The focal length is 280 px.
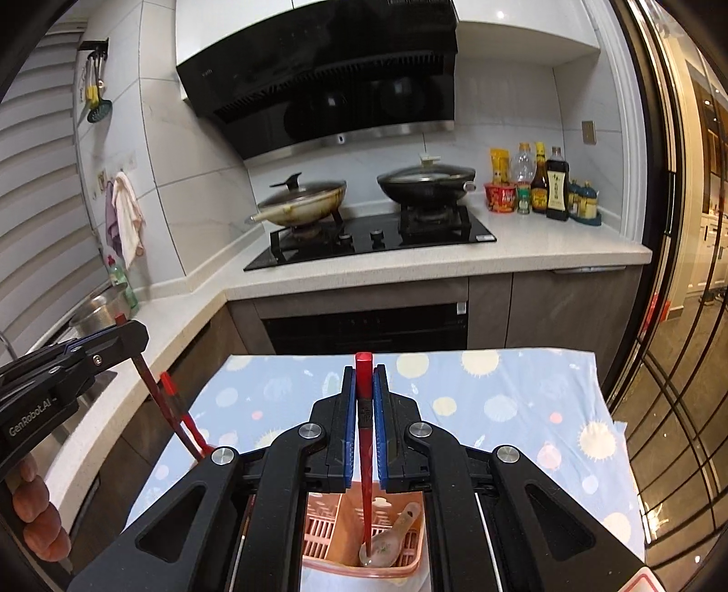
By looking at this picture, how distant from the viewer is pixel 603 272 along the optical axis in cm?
58.8

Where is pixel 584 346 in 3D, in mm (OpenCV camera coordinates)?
(731, 133, 727)

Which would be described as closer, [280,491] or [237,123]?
[280,491]

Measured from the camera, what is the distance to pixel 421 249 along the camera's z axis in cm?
72.5

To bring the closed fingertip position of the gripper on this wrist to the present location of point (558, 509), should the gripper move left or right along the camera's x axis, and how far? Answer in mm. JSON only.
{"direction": "right", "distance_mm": 45}

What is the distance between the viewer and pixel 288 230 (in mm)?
1008

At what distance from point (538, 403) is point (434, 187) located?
2.036 feet

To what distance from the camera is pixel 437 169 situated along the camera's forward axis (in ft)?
2.513

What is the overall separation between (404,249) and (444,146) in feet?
1.942

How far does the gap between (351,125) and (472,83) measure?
54.4 cm

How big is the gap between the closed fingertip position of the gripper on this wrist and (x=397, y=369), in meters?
0.320

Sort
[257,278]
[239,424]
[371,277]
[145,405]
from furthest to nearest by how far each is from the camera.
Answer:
[257,278], [371,277], [145,405], [239,424]

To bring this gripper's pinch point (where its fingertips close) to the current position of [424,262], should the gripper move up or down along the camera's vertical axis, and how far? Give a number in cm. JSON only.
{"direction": "up", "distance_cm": 14.1}

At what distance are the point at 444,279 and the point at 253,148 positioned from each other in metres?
0.939

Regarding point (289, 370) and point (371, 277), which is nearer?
point (289, 370)

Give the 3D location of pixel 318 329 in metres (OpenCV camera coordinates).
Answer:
(-0.136, 0.065, 0.798)

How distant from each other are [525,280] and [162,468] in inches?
34.27

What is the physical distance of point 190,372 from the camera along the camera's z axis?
0.592 m

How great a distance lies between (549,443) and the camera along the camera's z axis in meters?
0.274

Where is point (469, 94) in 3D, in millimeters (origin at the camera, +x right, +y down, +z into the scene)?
(421, -859, 853)

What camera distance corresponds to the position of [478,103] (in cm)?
86.4

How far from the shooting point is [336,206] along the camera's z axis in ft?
2.960

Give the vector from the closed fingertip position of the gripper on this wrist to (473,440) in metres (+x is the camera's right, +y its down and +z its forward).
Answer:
(0.136, 0.134, 0.183)

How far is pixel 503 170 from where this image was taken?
0.959m

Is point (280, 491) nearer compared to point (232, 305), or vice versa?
point (280, 491)

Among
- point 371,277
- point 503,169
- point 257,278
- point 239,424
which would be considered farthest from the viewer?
point 503,169

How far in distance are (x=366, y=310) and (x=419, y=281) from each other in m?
0.160
